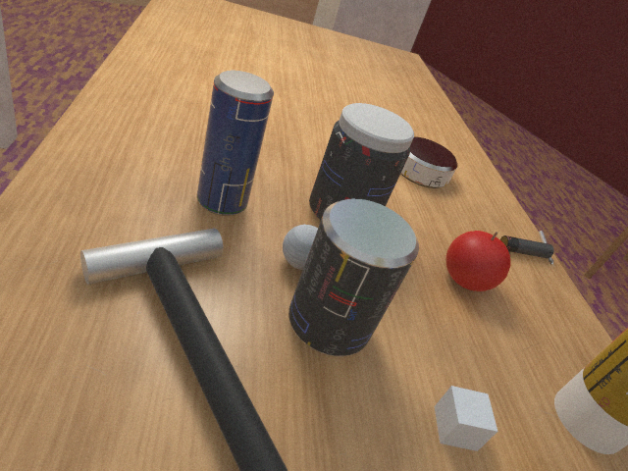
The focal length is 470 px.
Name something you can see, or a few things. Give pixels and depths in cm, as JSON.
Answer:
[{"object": "hammer", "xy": [193, 333], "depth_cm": 32.9}, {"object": "can", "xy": [350, 276], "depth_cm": 32.0}, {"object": "cube", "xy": [465, 418], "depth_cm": 33.1}]

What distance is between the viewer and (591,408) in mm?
368

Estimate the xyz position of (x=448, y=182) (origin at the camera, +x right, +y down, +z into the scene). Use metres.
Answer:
(0.189, -0.075, 0.654)

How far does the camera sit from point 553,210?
2.408 m

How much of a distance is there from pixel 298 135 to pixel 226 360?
40.4 cm

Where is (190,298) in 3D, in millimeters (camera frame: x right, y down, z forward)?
(-93, 48, 351)

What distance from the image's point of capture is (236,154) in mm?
426

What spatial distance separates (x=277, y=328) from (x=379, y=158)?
0.187 meters

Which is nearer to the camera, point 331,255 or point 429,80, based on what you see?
point 331,255

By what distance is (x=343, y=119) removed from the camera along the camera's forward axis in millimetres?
453

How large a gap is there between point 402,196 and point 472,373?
26.3 centimetres

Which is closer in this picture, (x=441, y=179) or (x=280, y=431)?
(x=280, y=431)

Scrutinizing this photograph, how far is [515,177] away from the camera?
2.597 metres

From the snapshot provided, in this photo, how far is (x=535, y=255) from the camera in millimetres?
575

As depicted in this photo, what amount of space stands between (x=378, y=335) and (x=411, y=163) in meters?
0.295

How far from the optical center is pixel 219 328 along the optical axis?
368 mm

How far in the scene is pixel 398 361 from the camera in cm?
39.3

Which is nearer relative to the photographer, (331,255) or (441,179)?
(331,255)
